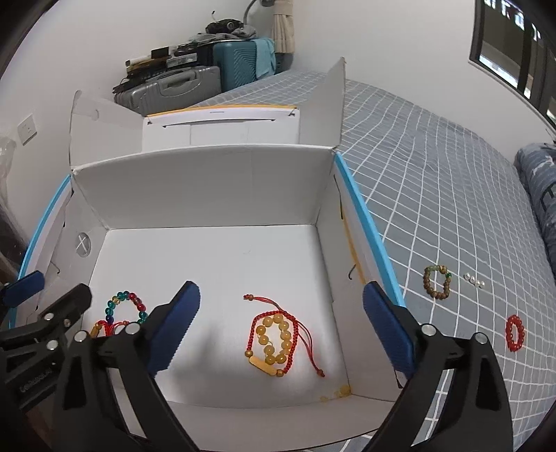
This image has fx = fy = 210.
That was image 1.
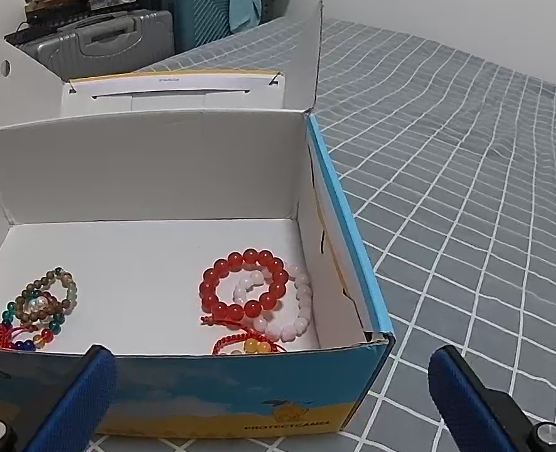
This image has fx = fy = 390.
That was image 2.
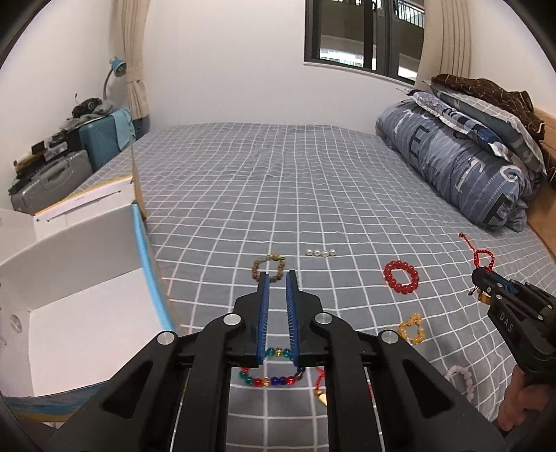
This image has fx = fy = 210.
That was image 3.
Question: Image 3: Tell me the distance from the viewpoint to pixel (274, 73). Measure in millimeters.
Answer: Close to 952mm.

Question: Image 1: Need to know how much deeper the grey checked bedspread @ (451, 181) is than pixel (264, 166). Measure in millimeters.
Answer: Just about 252mm.

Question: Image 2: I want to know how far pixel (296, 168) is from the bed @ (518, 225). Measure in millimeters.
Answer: Somewhere around 316mm.

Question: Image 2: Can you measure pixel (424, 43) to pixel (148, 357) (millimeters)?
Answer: Approximately 1235mm.

